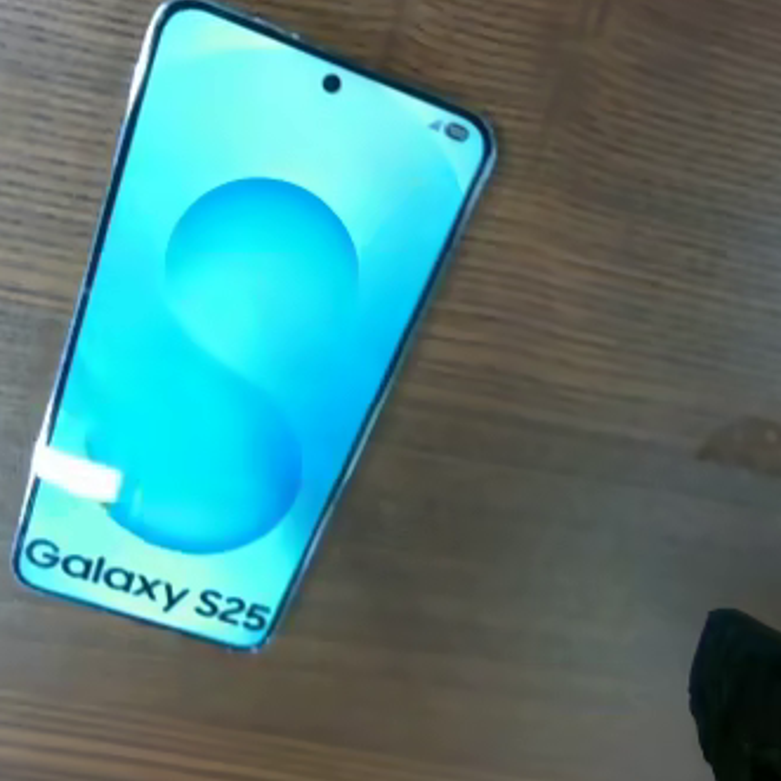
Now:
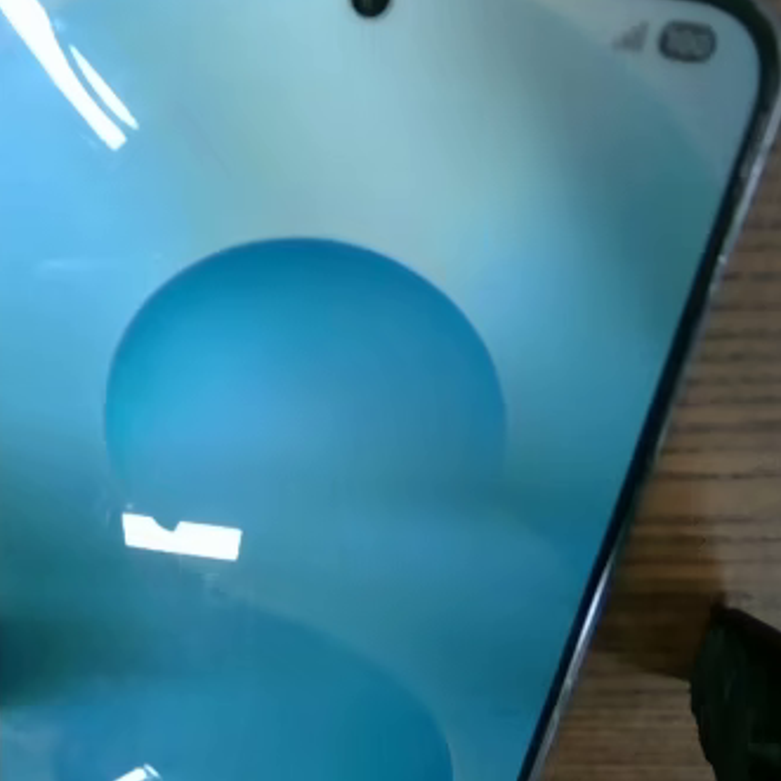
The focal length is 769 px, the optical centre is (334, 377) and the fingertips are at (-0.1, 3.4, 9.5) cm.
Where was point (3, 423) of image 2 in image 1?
[108, 243]
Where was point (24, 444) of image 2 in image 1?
[122, 256]
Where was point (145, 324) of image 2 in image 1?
[199, 205]
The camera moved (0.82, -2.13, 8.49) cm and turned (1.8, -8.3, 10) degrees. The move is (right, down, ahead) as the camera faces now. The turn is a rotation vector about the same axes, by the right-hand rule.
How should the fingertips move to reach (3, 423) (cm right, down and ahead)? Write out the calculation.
Match in image 1: (108, 243)
Lens distortion: small
With the camera's turn undone = (108, 243) rotated by (-1.8, 8.3, -10) degrees = (208, 302)
Disparity in x = 208 − 3 = 205 px
Pixels from centre = 208 − 334 = -126 px
Depth = (focal length × move right − pixels from centre × move ahead) / disparity = (769 × 0.82 − (-126) × 8.49) / 205 = (630.58 − (-1069.74)) / 205 = 1700.32 / 205 = 8.3 cm
Right of the camera = (x − centre x) × depth / focal length = (3 − 334) × 8.3 / 769 = -3.6 cm
Down from the camera = (y − centre y) × depth / focal length = (423 − 377) × 8.3 / 769 = 0.5 cm
Offset = (right, down, depth) − fingertips = (-3.6, 0.5, 8.3) − (-0.1, 3.4, 9.5) = (-3.5, -2.9, -1.2) cm
Between the fingers? no
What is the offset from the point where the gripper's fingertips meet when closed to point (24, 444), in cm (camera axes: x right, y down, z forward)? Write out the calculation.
Match in image 1: (122, 256)
Lens distortion: small
With the camera's turn undone = (122, 256) rotated by (-1.8, 8.3, -10) degrees = (223, 312)
Disparity in x = 223 − 24 = 199 px
Pixels from centre = 223 − 334 = -111 px
Depth = (focal length × move right − pixels from centre × move ahead) / disparity = (769 × 0.82 − (-111) × 8.49) / 199 = (630.58 − (-942.39)) / 199 = 1572.97 / 199 = 7.9 cm
Right of the camera = (x − centre x) × depth / focal length = (24 − 334) × 7.9 / 769 = -3.2 cm
Down from the camera = (y − centre y) × depth / focal length = (444 − 377) × 7.9 / 769 = 0.7 cm
Offset = (right, down, depth) − fingertips = (-3.2, 0.7, 7.9) − (-0.1, 3.4, 9.5) = (-3.1, -2.7, -1.6) cm
Between the fingers? no
